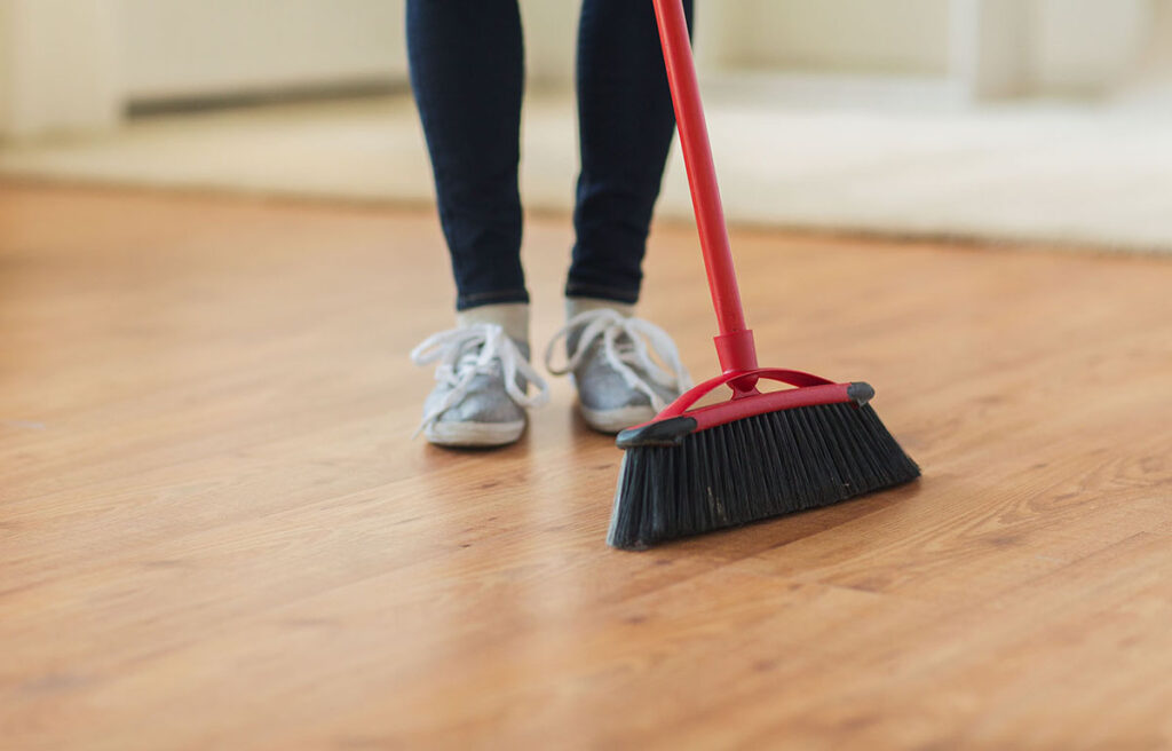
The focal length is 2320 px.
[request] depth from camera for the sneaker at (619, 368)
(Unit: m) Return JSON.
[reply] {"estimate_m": 2.31}
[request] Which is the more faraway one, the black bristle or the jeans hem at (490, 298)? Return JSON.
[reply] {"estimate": "jeans hem"}
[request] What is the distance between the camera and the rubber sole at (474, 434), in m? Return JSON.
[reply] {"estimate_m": 2.24}
